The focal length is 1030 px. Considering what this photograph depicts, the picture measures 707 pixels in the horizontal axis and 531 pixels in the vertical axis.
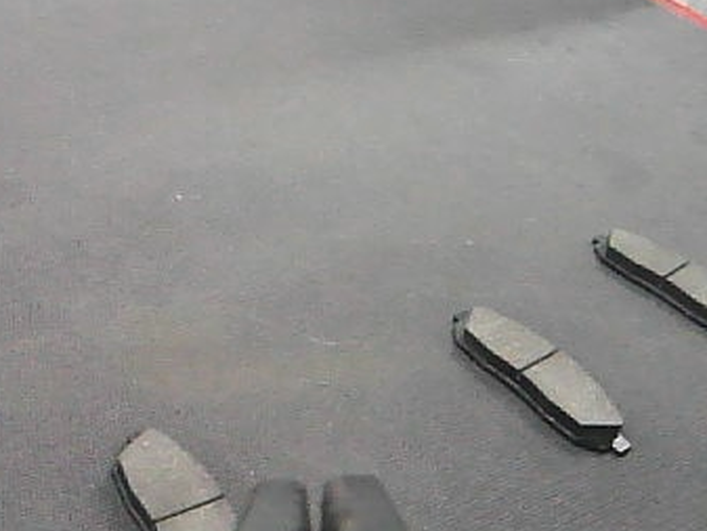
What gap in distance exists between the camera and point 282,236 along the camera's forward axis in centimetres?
60.8

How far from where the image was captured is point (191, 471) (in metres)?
0.432

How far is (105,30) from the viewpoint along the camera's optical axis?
0.804 m

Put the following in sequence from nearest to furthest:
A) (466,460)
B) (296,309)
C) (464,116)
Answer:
(466,460) → (296,309) → (464,116)

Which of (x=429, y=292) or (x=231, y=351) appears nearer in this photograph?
(x=231, y=351)

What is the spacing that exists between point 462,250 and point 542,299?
0.058 meters

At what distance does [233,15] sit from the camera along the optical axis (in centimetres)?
86.7

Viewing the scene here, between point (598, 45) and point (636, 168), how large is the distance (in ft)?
0.744

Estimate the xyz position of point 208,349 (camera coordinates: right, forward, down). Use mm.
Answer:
(-73, 516, 42)

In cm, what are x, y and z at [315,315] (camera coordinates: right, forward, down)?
(-2.0, 55.1, 2.7)

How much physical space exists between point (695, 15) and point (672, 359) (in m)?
0.565

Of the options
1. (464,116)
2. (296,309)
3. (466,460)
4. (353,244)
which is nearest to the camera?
(466,460)

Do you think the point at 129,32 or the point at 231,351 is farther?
the point at 129,32

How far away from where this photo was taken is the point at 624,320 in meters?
0.595

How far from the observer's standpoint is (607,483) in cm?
48.6

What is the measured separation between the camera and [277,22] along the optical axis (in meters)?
0.868

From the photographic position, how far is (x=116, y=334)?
51.3 cm

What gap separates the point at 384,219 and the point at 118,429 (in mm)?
242

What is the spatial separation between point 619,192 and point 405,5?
1.062 feet

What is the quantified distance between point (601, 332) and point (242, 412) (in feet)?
0.710

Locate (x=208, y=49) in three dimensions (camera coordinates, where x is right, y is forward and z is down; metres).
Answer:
(-0.113, 0.804, -0.168)

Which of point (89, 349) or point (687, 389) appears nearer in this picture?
point (89, 349)

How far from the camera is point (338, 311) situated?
55.8 centimetres
